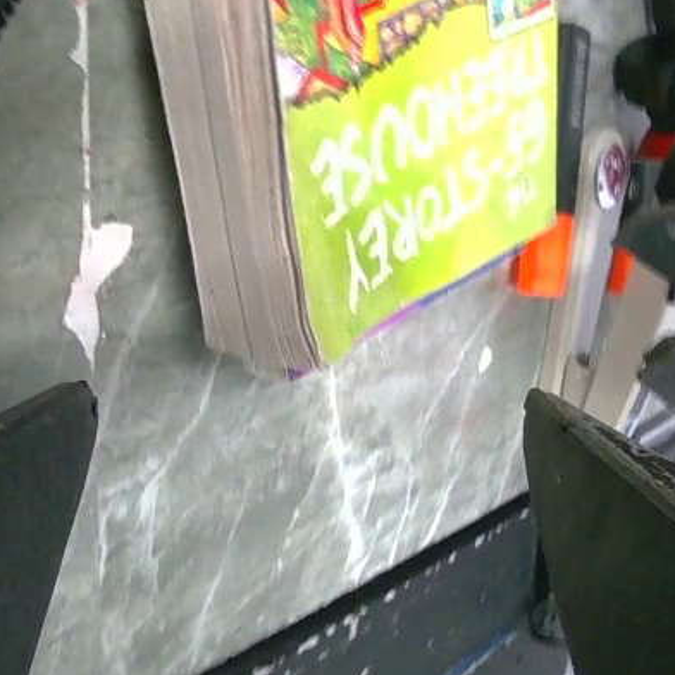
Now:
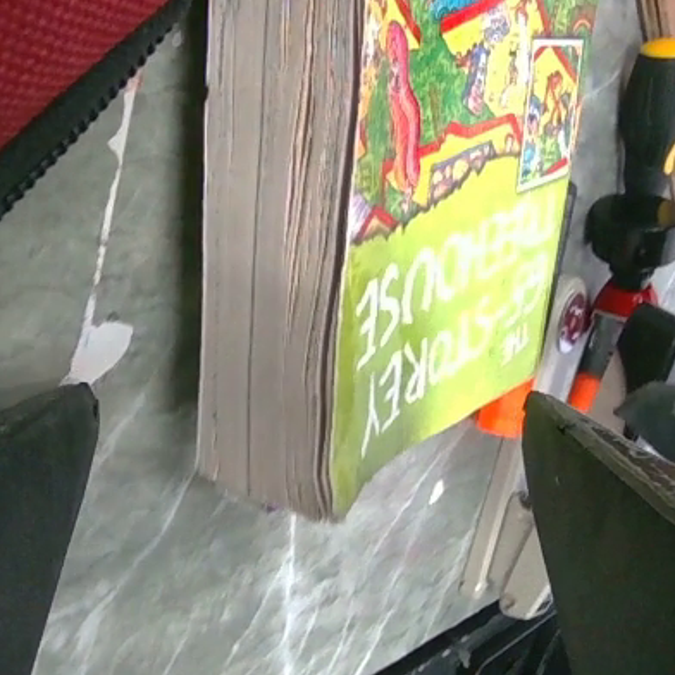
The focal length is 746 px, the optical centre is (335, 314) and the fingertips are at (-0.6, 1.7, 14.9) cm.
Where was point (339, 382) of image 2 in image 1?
[304, 239]
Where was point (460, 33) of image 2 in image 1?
out of view
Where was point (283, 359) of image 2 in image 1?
[253, 227]
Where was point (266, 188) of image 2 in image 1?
[208, 72]
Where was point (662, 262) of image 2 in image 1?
out of view
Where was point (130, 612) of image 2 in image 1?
[184, 484]
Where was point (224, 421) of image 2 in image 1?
[220, 294]
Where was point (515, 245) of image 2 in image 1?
[500, 94]
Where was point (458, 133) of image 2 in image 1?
out of view
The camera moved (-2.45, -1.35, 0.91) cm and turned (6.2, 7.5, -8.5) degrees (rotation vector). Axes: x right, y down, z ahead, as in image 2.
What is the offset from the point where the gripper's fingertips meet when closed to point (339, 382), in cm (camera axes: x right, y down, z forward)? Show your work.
Same point in image 1: (304, 239)
Lens distortion: small
Without the rotation = (304, 239) rotated by (-6.2, -7.5, 8.5) degrees = (211, 308)
Shift in x = 211 - 339 = -128 px
Pixels from centre = 211 - 335 = -124 px
Depth = (focal length × move right - pixels from centre × move ahead) / shift = (746 × (-2.45) - (-124) × 0.91) / (-128) = (-1827.7 - (-112.84)) / (-128) = -1714.86 / (-128) = 13.4 cm
Right of the camera = (x - centre x) × depth / focal length = (339 - 335) × 13.4 / 746 = 0.1 cm
Down from the camera = (y - centre y) × depth / focal length = (382 - 314) × 13.4 / 746 = 1.2 cm
Offset = (right, down, depth) - fingertips = (0.1, 1.2, 13.4) - (-0.6, 1.7, 14.9) = (0.7, -0.5, -1.5) cm
Would closing now pinch that exact spot? maybe
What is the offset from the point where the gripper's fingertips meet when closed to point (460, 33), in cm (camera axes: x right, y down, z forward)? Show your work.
Same point in image 1: out of view, so can't triangulate
Depth ≈ 15.4 cm
Right of the camera = (x - centre x) × depth / focal length = (460 - 335) × 15.4 / 746 = 2.6 cm
Down from the camera = (y - centre y) × depth / focal length = (33 - 314) × 15.4 / 746 = -5.8 cm
Offset = (right, down, depth) - fingertips = (2.6, -5.8, 15.4) - (-0.6, 1.7, 14.9) = (3.2, -7.5, 0.5) cm
Would closing now pinch that exact spot? no
